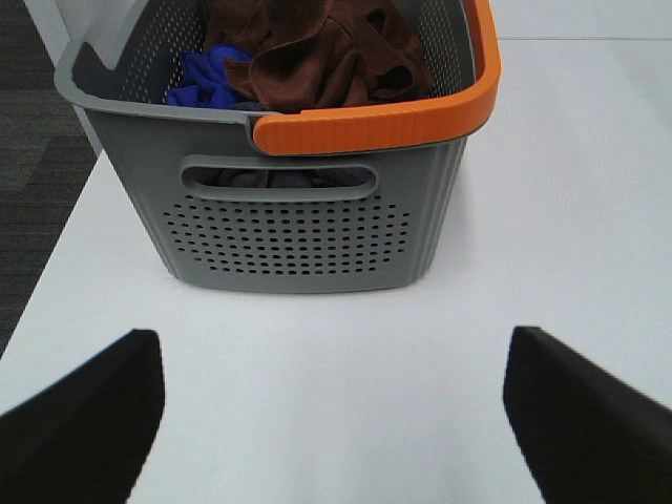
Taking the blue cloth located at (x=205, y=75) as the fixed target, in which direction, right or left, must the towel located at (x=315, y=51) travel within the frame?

left

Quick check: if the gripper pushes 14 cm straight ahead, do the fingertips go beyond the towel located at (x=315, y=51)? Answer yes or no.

no

